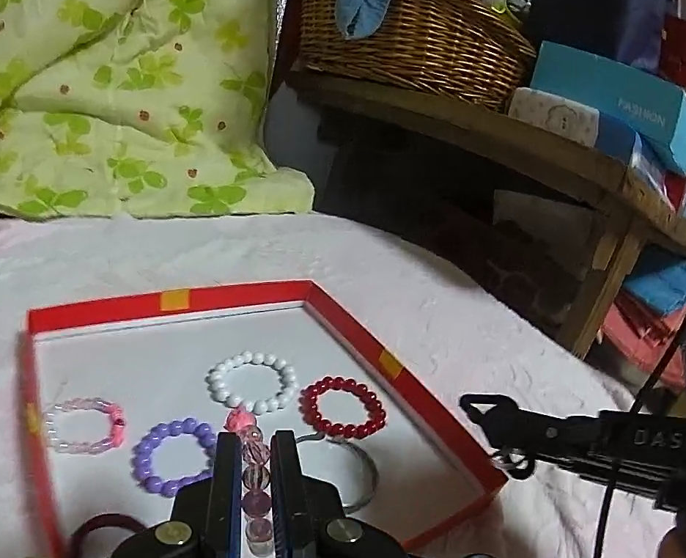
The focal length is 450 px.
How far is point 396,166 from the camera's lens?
3.943 ft

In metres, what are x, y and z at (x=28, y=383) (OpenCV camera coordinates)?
(-0.191, 0.062, 0.221)

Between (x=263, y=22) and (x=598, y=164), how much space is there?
0.735 meters

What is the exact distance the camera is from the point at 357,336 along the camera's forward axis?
390mm

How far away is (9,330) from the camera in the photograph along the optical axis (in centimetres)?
30.4

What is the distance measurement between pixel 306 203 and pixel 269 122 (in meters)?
0.394

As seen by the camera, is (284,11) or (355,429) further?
(284,11)

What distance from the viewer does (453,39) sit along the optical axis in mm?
692

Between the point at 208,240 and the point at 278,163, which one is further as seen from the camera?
the point at 278,163

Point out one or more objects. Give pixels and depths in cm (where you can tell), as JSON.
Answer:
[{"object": "dark red bead bracelet", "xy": [342, 407]}, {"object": "silver bangle", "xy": [369, 469]}, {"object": "red-rimmed tray", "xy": [403, 372], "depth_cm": 34.9}, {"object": "purple bead bracelet", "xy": [174, 456]}, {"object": "clear pink bead bracelet", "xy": [254, 471]}, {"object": "pale pink bracelet", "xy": [86, 427]}]

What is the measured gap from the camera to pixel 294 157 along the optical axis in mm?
1135

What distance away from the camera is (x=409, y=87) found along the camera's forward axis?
28.56 inches

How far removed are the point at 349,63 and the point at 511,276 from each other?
1.724 feet

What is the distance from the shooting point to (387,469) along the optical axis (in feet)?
0.919

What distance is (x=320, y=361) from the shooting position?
37.1 cm

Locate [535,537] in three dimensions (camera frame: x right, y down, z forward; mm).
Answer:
(146, 172, 259)

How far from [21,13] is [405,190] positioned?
97.5 cm

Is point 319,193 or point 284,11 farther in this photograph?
point 319,193
